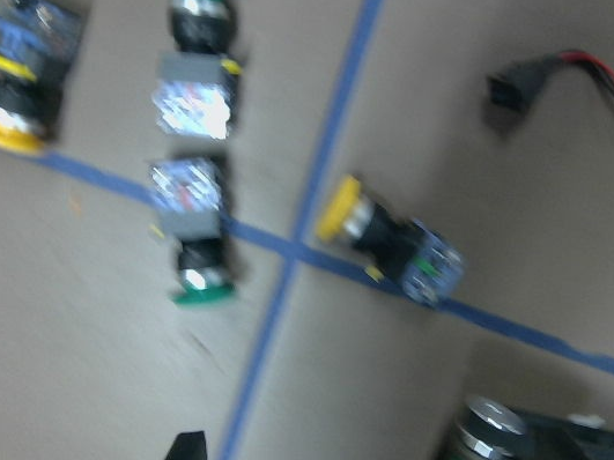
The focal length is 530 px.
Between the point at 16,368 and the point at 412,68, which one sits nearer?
the point at 412,68

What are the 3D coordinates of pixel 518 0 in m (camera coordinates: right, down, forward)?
(0.117, -0.127, 0.294)

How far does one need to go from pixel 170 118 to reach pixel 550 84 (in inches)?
8.47

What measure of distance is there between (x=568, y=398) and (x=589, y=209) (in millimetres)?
118

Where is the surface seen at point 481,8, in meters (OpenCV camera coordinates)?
(0.097, -0.123, 0.296)

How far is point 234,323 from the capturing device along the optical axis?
1.082 feet

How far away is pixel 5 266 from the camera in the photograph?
336 mm

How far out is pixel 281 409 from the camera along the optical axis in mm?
334

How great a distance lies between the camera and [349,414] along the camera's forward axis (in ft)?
1.084

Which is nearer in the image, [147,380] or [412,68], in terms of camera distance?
[412,68]

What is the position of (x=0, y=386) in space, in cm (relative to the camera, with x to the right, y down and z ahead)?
(-19.9, 10.2, 35.1)

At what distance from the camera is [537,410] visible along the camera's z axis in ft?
1.062

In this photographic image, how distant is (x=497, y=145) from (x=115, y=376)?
274 millimetres

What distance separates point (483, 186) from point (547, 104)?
0.057 metres

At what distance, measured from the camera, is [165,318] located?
0.334 meters

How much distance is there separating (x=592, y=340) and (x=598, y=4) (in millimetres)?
193

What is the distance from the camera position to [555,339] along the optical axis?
1.042 feet

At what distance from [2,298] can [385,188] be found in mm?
247

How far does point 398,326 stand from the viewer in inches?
12.64

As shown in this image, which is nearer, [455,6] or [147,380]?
[455,6]

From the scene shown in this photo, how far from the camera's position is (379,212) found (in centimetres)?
30.2
